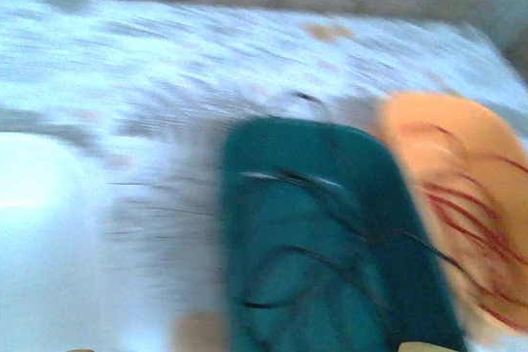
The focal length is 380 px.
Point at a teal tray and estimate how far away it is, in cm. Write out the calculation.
Location: (345, 331)
Edge pixels: (229, 296), (444, 279)
Span in pixels = √((444 − 229)² + (296 − 279)²) = 216 px
True span ≈ 15.8 cm
Distance = focal length × true span ÷ span in pixels = 380 × 15.8 ÷ 216 = 27.8 cm
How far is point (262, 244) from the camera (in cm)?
31.7
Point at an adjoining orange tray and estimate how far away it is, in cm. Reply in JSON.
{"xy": [437, 132], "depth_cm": 41.0}
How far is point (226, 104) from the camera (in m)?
0.391
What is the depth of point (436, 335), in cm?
26.9
